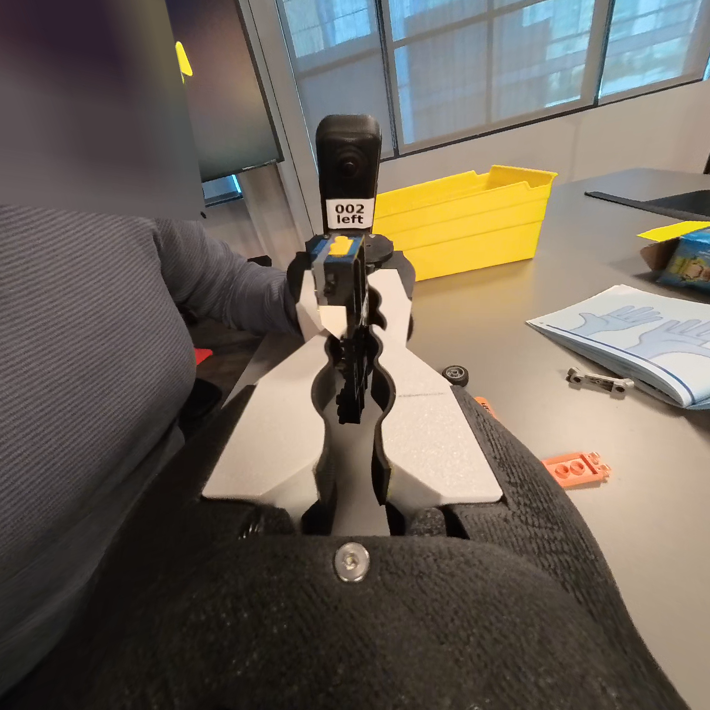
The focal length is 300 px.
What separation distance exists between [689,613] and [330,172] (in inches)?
11.57

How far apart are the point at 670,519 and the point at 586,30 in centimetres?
346.7

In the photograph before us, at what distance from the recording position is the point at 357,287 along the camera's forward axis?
0.367ft

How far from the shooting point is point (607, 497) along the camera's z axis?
0.511 ft

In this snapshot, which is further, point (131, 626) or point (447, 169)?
point (447, 169)

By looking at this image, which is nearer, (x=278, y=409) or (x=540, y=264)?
(x=278, y=409)

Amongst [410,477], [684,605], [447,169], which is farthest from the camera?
[447,169]

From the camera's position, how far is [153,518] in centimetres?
6.0

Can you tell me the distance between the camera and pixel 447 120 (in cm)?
245.2

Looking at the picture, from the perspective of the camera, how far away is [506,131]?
2.412 metres

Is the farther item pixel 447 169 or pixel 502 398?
pixel 447 169

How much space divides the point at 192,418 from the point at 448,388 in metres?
0.452

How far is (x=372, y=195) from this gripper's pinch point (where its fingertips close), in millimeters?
139

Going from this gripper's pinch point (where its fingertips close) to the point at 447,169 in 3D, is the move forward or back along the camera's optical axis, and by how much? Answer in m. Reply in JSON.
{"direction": "forward", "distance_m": 2.428}

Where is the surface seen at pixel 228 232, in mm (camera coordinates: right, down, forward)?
(-1236, -1200, 2907)

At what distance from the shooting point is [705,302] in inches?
10.28

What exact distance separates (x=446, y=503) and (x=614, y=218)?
2.020 ft

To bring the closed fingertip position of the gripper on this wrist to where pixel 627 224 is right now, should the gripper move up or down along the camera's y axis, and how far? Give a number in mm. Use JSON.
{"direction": "up", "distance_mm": 180}

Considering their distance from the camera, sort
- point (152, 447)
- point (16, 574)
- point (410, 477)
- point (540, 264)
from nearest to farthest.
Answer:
point (410, 477) → point (16, 574) → point (152, 447) → point (540, 264)

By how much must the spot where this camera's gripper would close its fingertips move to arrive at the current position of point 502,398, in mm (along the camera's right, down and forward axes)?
(113, 46, 74)

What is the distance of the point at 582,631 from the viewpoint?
43mm

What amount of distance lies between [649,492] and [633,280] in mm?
264

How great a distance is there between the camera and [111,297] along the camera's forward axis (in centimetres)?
23.9

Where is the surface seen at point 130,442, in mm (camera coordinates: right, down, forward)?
(-188, 74, 250)

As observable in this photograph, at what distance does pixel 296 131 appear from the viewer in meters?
2.507

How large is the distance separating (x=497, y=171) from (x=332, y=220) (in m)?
0.404

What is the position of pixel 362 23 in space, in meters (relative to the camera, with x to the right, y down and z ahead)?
(0.058, -2.428, 2.180)
